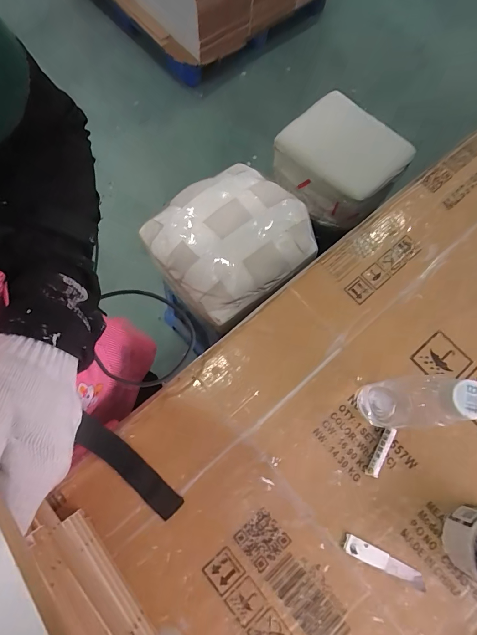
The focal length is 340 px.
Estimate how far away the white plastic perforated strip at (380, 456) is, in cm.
42.7
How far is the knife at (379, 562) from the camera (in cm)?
39.9
